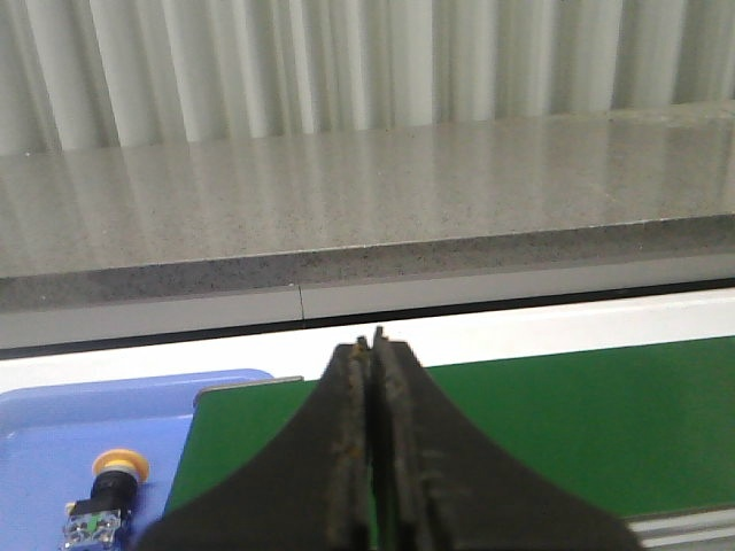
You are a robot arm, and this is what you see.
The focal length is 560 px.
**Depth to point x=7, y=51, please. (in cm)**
100.3cm.

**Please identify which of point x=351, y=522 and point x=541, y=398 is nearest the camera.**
Point x=351, y=522.

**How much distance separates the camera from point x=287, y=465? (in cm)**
7.2cm.

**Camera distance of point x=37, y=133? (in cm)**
106.9cm.

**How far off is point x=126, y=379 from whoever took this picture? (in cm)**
50.1cm.

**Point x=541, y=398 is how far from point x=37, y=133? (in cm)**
105.8cm.

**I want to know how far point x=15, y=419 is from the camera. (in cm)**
48.7cm.

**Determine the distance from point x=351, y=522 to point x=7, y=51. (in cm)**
119.9cm.

